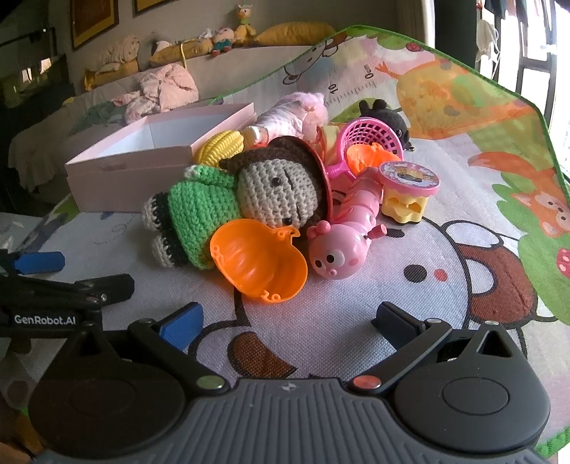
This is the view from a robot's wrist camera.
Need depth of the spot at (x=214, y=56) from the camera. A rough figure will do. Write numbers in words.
one hundred eleven centimetres
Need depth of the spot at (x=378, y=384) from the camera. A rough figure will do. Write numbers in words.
six centimetres
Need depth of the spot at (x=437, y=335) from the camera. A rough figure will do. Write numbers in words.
seven centimetres
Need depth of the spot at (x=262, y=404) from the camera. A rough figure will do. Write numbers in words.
five centimetres
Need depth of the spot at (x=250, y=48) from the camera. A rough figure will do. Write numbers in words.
one hundred nine centimetres
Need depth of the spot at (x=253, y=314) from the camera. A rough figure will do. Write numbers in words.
fifteen centimetres
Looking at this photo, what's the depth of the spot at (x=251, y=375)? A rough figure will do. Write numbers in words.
twelve centimetres
